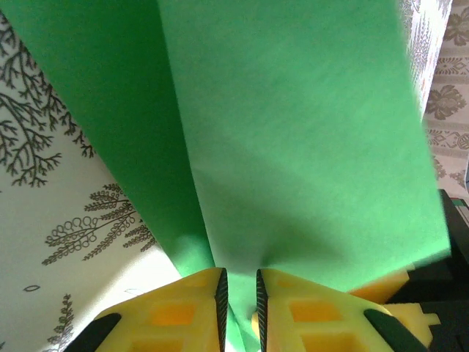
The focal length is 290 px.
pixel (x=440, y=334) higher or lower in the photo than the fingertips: lower
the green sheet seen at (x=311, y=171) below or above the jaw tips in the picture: above
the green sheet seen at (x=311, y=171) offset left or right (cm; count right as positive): 1.7
